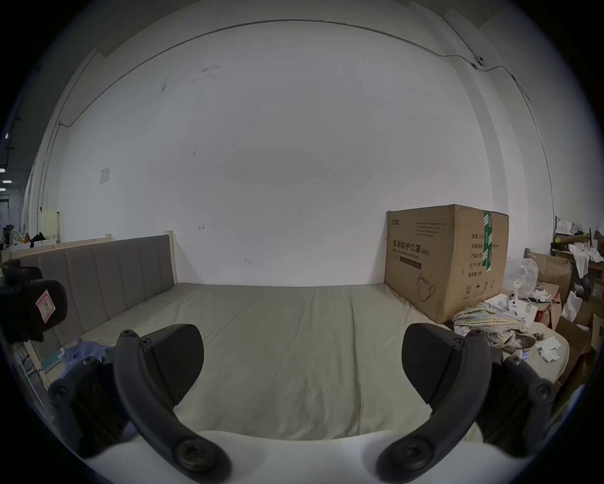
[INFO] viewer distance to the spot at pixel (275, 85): 98.2 cm.
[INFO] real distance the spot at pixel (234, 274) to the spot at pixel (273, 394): 89.4 cm.
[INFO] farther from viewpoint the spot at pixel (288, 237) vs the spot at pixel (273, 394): The spot at pixel (288, 237).
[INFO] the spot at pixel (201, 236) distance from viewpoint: 108.5 cm.
